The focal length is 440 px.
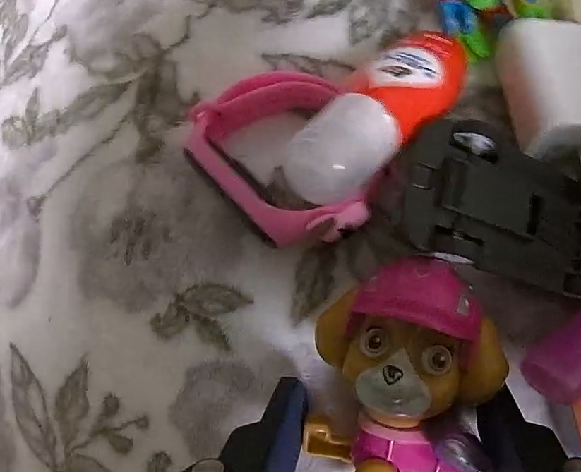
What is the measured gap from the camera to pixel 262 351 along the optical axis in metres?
0.109

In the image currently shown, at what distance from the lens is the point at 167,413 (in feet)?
0.367

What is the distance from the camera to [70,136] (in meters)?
0.140

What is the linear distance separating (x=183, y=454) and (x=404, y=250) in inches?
3.26

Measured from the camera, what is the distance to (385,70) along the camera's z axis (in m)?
0.097

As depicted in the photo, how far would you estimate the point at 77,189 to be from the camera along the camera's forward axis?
13.4 centimetres

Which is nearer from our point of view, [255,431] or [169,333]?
[255,431]

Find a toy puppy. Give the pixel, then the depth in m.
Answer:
[410, 393], 0.086 m

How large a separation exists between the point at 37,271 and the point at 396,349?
4.77 inches

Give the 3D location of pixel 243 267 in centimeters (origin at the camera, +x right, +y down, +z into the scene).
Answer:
(-1.2, 0.8, 11.5)

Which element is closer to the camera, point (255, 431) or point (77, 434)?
point (255, 431)

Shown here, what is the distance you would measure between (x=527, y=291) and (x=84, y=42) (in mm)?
181

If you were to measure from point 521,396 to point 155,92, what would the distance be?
0.142 metres

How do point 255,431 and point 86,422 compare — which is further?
point 86,422

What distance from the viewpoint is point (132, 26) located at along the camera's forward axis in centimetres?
14.5

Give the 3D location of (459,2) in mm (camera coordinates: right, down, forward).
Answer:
(44, -69, 105)

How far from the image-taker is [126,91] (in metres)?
0.137

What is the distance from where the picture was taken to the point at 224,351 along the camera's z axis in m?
0.111
